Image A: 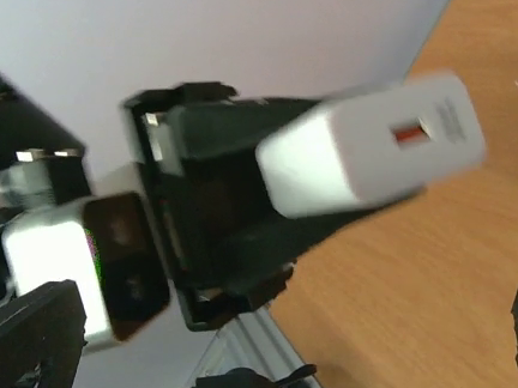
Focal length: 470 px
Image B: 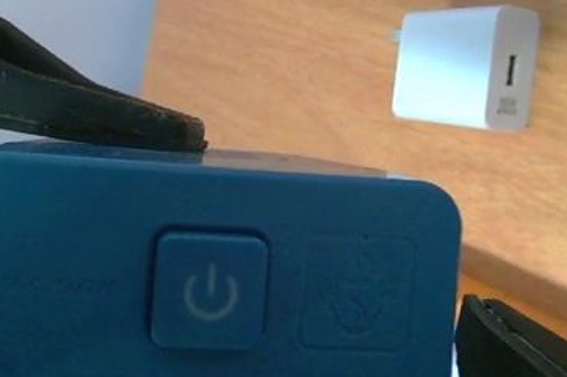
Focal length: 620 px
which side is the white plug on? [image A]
right
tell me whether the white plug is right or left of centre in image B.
right
